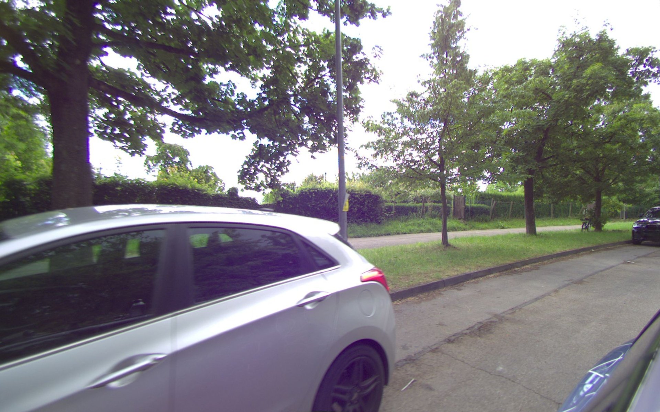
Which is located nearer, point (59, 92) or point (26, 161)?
point (59, 92)

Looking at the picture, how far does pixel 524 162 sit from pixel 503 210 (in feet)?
48.6

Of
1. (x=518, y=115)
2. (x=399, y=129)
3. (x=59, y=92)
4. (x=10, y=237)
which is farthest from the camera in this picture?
(x=518, y=115)

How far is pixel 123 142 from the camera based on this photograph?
253 inches

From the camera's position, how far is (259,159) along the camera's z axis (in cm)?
842

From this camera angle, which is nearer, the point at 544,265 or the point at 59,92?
the point at 59,92

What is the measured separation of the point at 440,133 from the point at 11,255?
10.5m

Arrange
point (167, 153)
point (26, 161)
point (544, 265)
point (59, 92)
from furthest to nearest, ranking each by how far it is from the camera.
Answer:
point (167, 153)
point (26, 161)
point (544, 265)
point (59, 92)

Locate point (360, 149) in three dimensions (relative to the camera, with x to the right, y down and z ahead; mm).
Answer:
(1170, -1718, 11568)

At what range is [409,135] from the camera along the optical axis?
1088cm

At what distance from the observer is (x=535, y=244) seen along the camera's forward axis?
11.6m

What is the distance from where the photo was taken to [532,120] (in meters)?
12.7

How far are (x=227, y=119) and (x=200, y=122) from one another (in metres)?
0.47

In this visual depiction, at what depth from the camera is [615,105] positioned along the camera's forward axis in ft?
54.7

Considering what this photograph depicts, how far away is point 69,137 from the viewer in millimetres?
4684

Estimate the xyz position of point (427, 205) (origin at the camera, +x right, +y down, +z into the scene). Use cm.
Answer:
(667, 19, 2243)

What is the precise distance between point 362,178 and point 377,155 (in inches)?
103

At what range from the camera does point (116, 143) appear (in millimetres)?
6225

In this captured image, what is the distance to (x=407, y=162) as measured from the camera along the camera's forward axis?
9235 mm

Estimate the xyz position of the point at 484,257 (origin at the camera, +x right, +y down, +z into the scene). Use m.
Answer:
(4.04, 1.35, 8.66)

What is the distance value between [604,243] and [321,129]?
11841mm

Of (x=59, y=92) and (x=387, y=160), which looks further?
(x=387, y=160)

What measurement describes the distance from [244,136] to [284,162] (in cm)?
113
